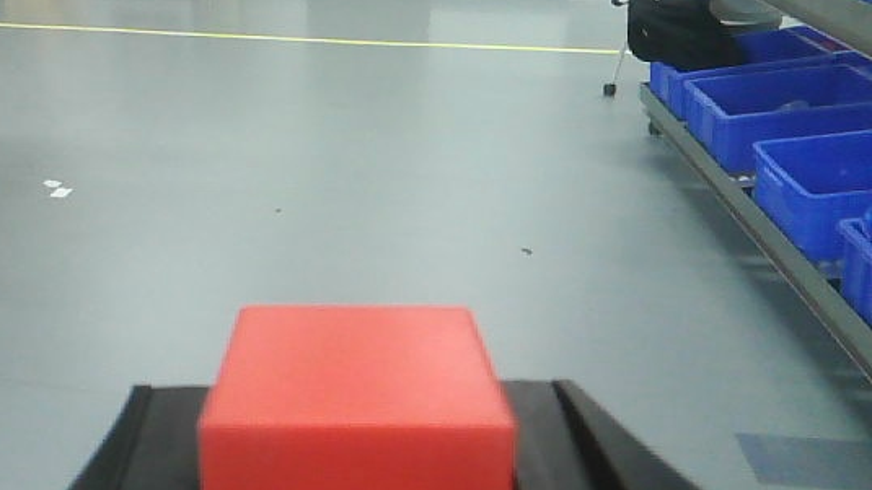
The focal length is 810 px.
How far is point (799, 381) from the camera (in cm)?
166.1
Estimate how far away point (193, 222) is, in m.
2.26
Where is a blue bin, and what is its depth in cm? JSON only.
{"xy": [819, 204], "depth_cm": 167.4}
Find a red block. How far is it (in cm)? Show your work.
Pixel: (356, 425)
Edge pixels: (201, 471), (512, 471)
Span in pixels = 512 - 201 = 311 px
Actual span ~ 3.2 cm
Depth = focal length * actual span / span in pixels = 810 * 3.2 / 311 = 8.3 cm
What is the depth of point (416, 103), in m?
3.20
